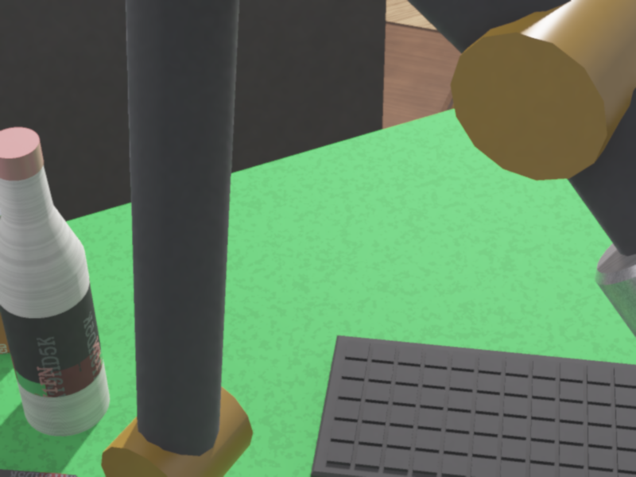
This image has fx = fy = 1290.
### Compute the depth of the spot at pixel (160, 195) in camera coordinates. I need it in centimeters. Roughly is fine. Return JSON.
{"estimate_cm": 56}

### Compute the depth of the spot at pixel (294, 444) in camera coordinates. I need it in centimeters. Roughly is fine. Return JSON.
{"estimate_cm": 88}

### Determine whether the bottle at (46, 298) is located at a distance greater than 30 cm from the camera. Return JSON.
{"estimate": true}

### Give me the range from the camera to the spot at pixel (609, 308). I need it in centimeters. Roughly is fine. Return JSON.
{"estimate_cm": 98}

